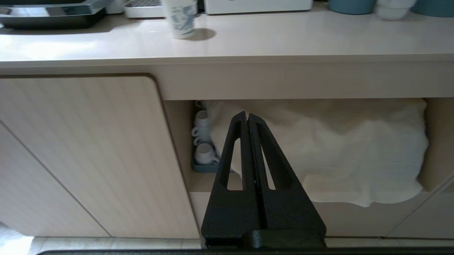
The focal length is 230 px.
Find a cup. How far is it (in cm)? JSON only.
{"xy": [205, 157], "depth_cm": 79.6}
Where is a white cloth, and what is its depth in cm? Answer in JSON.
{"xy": [352, 141], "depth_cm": 70.5}
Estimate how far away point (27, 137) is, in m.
0.586
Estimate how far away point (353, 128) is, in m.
0.697
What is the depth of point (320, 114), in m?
0.712
